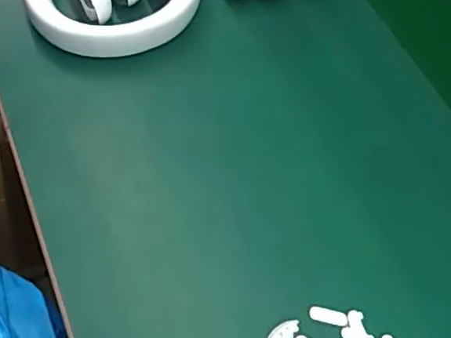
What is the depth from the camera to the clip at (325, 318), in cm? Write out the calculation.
Edge pixels: (308, 311), (347, 321)
True span across the line of sight: about 3.1 cm
Span in the image = sqrt((347 - 308)^2 + (321 - 311)^2) = 40 px
Focal length: about 560 px
Distance from the camera = focal length * true span / span in the image = 560 * 3.1 / 40 = 43.4 cm
